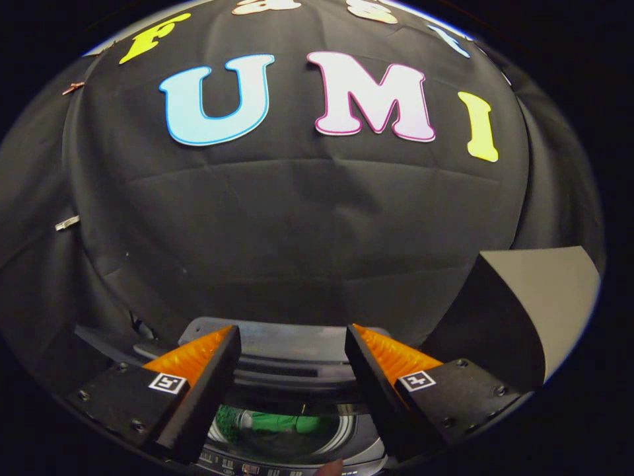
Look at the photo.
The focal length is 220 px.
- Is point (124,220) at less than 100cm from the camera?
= Yep.
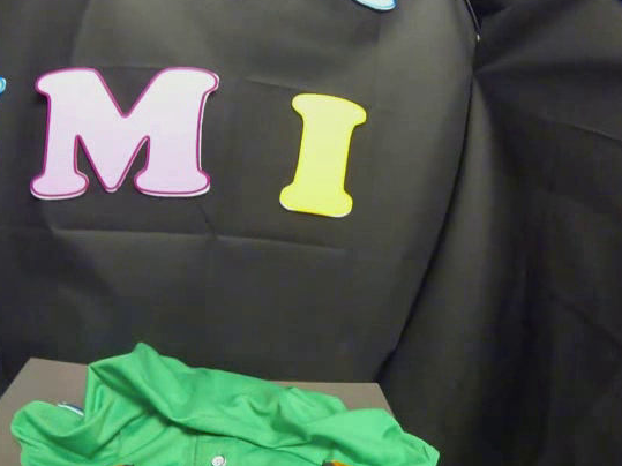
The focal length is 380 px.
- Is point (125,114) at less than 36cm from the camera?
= Nope.
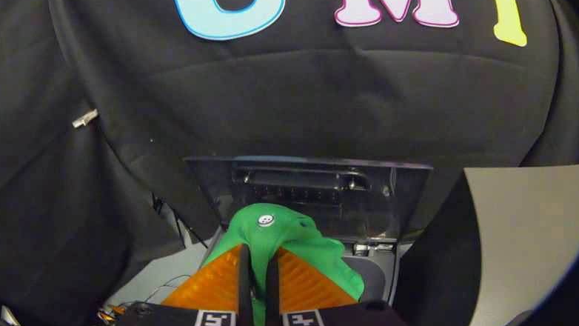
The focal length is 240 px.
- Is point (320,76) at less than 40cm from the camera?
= Nope.
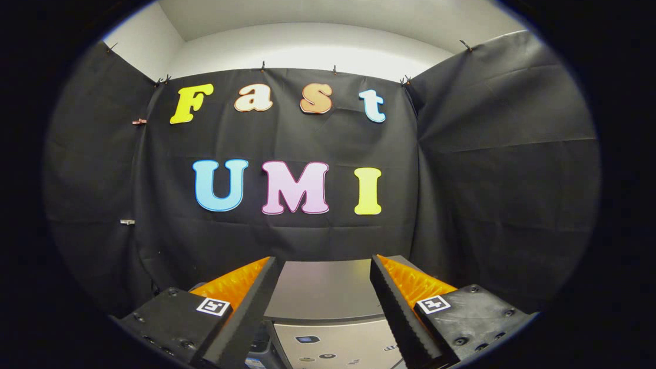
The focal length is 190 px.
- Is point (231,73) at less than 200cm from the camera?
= Yep.
